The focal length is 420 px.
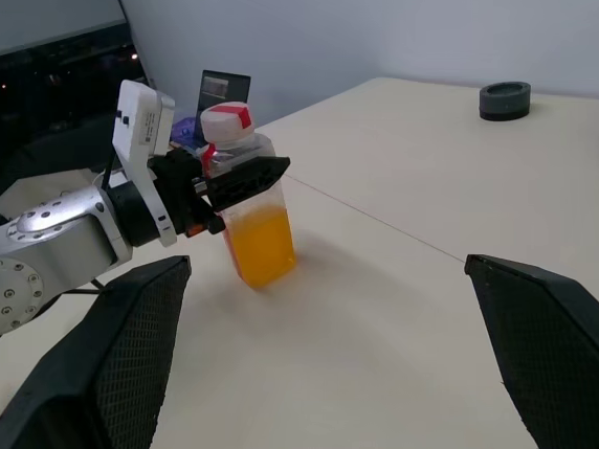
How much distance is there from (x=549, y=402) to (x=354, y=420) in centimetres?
20.2

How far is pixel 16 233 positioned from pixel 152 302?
0.232 meters

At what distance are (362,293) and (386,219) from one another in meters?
0.120

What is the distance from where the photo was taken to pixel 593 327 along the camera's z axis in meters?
0.066

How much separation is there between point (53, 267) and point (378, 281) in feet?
0.820

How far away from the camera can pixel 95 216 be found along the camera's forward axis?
265 mm

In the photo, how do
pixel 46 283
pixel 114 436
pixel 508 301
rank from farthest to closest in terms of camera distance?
pixel 46 283 > pixel 508 301 > pixel 114 436

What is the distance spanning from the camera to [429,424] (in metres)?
0.242

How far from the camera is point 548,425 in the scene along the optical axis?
73mm

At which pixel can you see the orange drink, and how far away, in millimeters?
(262, 246), 366 millimeters

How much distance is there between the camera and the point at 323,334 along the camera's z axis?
1.048 ft

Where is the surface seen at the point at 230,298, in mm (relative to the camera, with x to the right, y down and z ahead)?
(-62, 67, 369)

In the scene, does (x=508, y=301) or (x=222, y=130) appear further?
(x=222, y=130)

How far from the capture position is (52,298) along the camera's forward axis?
265 millimetres

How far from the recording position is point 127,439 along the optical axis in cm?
6.3

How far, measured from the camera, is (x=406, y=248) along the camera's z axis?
15.52 inches

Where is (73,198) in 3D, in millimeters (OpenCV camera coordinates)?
(-154, -18, 275)

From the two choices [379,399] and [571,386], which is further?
[379,399]
